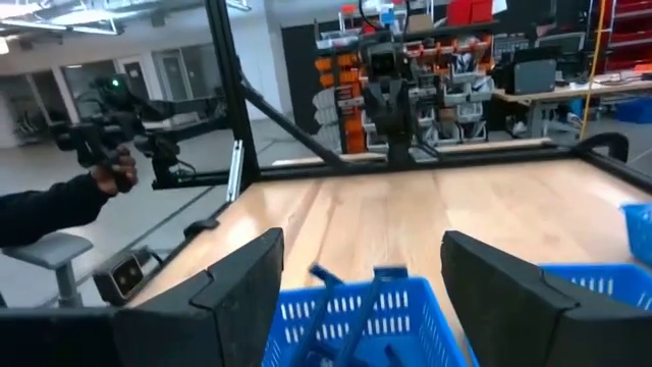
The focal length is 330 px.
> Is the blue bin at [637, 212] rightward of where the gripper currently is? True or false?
true
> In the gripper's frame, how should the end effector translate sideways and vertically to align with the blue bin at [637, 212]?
32.6 centimetres right / 9.7 centimetres down
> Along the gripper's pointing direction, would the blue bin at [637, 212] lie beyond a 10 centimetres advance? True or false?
true
